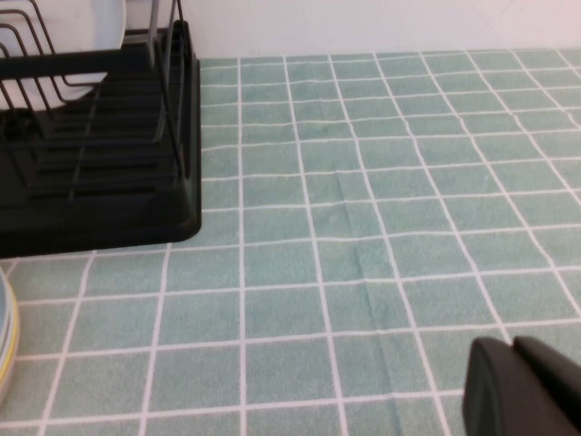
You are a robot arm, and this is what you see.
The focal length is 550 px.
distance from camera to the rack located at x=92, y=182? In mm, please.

Looks like 384 mm.

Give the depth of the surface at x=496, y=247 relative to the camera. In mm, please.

About 379 mm.

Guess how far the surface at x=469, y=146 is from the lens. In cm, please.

It's about 46.8 cm away.

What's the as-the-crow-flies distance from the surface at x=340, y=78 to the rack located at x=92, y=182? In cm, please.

Close to 28.3 cm.

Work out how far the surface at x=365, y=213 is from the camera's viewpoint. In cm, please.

Maybe 40.6 cm.

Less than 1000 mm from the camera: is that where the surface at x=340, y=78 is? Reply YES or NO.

YES

